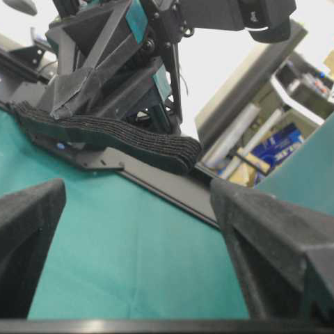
The actual distance between the spot at (159, 26) and the black frame rail at (155, 184) is close to 504 millimeters.
Of the spot at (25, 169) and the spot at (64, 297), the camera is closer to the spot at (64, 297).
The spot at (312, 93) is at a depth of 2411 millimeters.
In this image, the depth of the black frame rail at (155, 184) is roughly 795 millimeters.
The straight-line distance between the spot at (311, 106) and the spot at (312, 93) is 72 millimeters.
